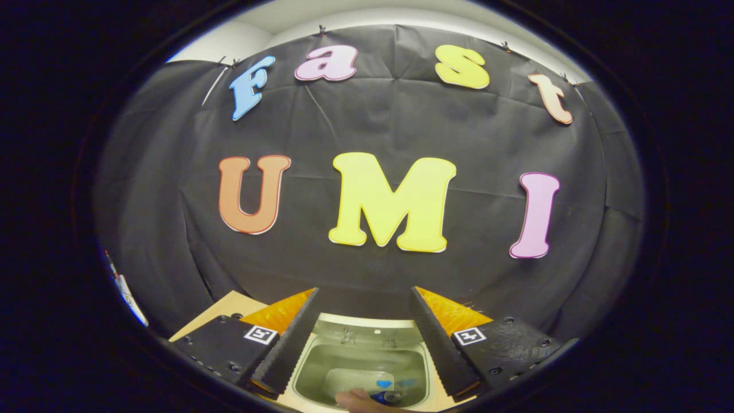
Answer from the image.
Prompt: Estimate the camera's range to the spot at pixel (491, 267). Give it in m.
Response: roughly 0.456m

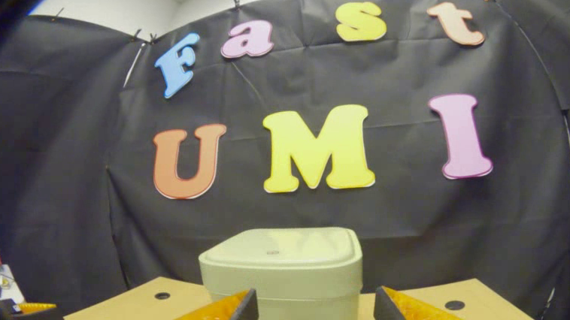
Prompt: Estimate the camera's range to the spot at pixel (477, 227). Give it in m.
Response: roughly 0.525m

